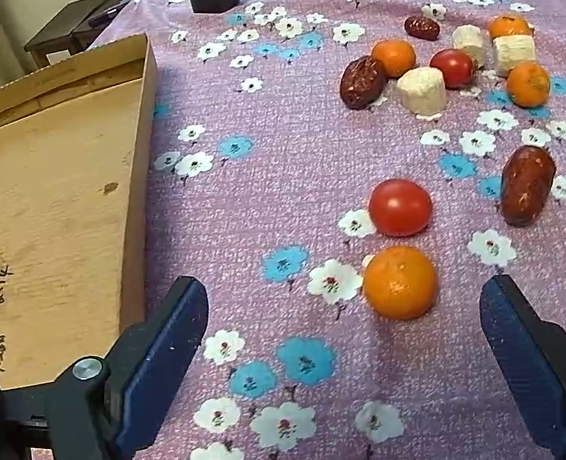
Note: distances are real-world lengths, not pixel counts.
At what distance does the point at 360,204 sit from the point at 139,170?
0.129 metres

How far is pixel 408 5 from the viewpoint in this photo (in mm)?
335

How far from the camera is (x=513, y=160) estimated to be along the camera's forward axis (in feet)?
0.660

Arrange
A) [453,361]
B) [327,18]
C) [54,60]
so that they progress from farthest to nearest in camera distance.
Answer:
[54,60] > [327,18] > [453,361]

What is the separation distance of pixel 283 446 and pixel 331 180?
15.1 cm

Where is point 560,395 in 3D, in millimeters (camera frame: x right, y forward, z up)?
(50, 63, -34)

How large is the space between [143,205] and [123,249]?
2.23 inches

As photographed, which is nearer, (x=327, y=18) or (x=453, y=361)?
(x=453, y=361)

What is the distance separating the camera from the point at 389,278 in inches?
6.97

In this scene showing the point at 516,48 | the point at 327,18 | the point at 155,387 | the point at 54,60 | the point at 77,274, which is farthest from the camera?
the point at 54,60

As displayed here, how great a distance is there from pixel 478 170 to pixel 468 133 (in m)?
0.034

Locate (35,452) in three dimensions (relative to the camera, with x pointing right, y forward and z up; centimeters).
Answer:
(-12.8, 16.7, -11.6)

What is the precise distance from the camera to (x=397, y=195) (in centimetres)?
20.1

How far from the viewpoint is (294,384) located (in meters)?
0.179

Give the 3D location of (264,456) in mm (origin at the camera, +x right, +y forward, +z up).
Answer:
(-11, 160, -95)

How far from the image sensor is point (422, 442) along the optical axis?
15.1 cm

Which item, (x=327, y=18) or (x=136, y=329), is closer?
(x=136, y=329)

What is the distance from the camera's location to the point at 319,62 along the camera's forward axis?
328mm

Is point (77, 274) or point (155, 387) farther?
point (77, 274)

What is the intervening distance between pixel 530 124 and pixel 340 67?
154mm

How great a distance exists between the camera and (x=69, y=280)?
0.731 feet

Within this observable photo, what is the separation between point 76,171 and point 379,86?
0.226 metres

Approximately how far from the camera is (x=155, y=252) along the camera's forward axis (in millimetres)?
239
